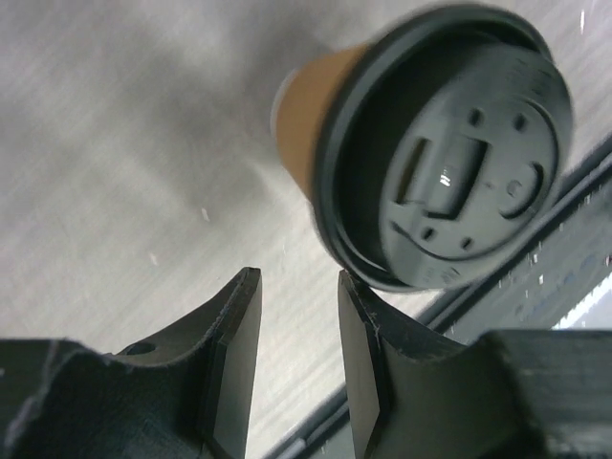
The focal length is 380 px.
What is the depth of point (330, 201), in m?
0.105
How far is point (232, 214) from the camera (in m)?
0.194
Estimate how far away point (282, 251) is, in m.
0.215
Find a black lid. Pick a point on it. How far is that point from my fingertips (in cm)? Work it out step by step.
Where the fingertips would meet: at (298, 277), depth ≈ 14.9 cm
Black lid: at (443, 147), depth ≈ 9.6 cm
Ahead = object depth − fingertip depth = 9.6 − 14.9 = -5.3 cm
Right of the fingertips ≈ 3.8 cm
Down from the fingertips ≈ -4.0 cm
Distance = √(ahead² + right² + down²) = √((-5.3)² + 3.8² + (-4.0)²) = 7.7 cm
